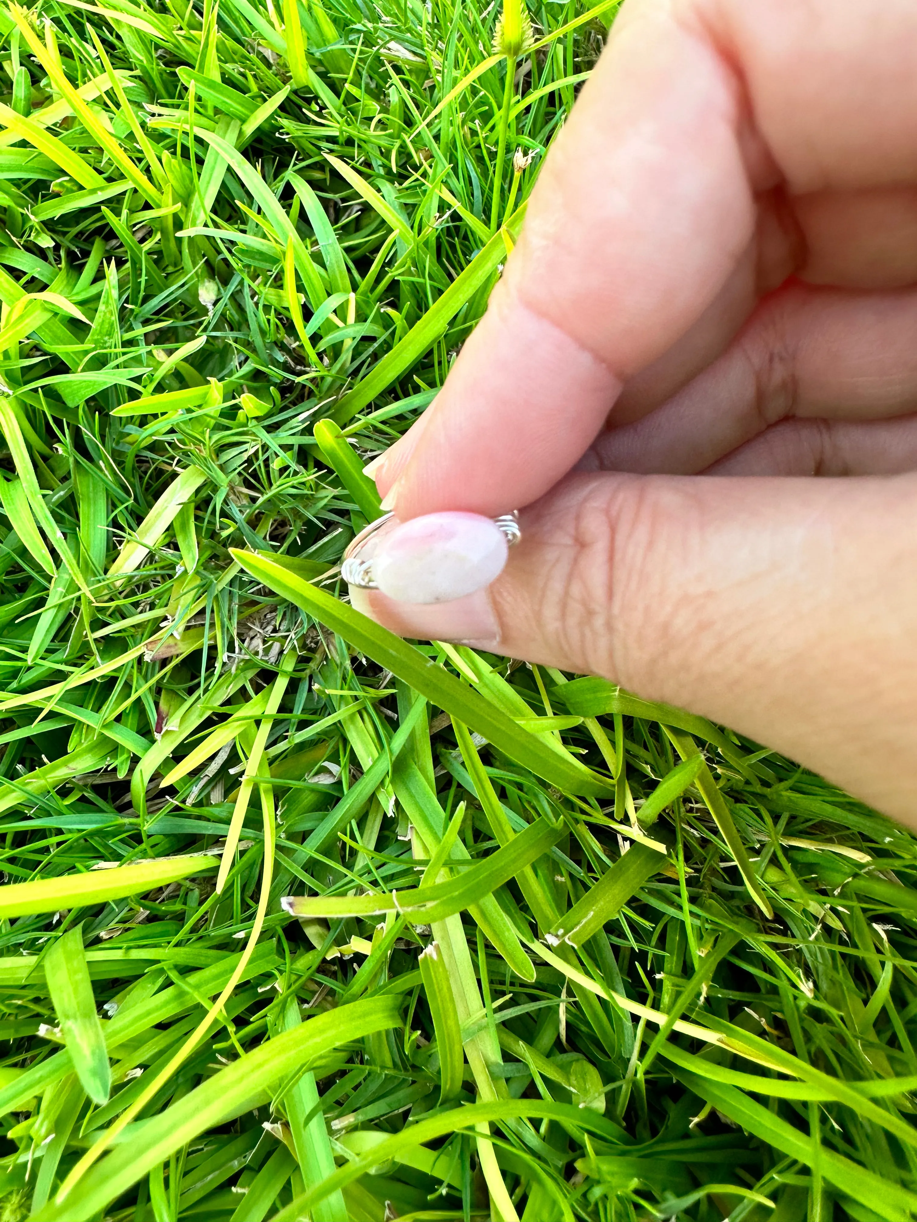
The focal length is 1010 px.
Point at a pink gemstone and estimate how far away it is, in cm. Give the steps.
Position in the image: (439, 557)
Opposite edges: (373, 573), (505, 542)
Span in pixels = sqrt((505 - 373)**2 + (573 - 542)**2) = 136 px
True span ~ 1.5 cm
Distance from the camera = focal length * true span / span in pixels = 1010 * 1.5 / 136 = 11.1 cm
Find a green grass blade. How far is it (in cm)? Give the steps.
Position in the image: (78, 1013)
Opposite edges: (61, 936), (99, 1103)
Span in pixels = sqrt((99 - 61)**2 + (1103 - 936)**2) = 171 px
True span ~ 1.9 cm
Distance from the camera = focal length * true span / span in pixels = 1010 * 1.9 / 171 = 11.2 cm
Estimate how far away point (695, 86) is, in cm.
10.8
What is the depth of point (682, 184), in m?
0.11
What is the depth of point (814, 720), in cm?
10.0
